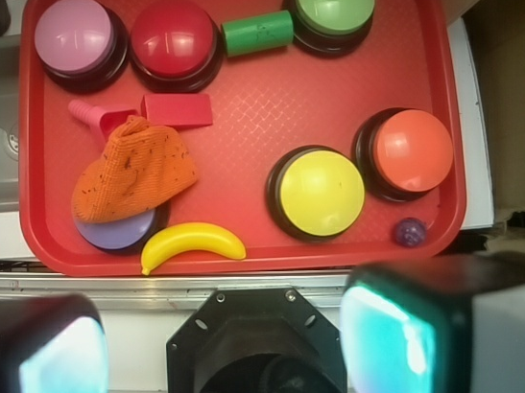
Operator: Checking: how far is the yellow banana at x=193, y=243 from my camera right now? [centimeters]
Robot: about 27.4 cm
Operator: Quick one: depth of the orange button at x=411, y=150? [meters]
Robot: about 0.263 m
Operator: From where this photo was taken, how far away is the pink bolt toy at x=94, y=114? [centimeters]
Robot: about 25.8 cm
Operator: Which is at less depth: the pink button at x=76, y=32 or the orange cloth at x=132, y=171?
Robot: the orange cloth
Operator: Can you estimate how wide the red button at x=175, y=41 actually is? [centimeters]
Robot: about 7.5 cm
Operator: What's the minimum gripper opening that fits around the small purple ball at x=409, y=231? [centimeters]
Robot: about 2.9 cm
